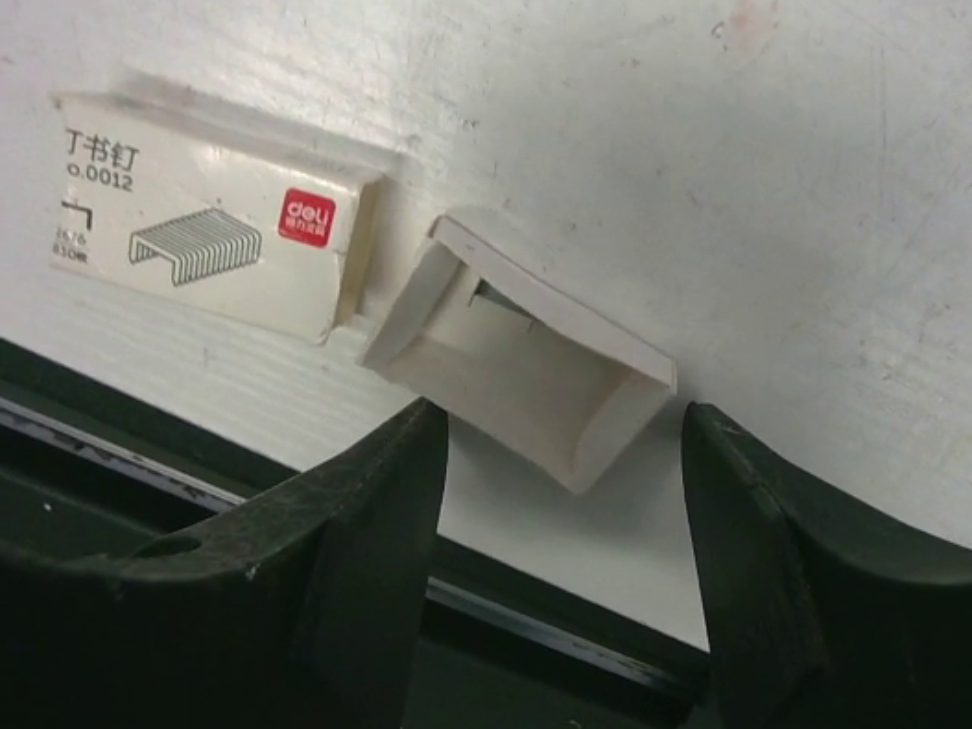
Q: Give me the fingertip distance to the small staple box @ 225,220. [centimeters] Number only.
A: 7.2
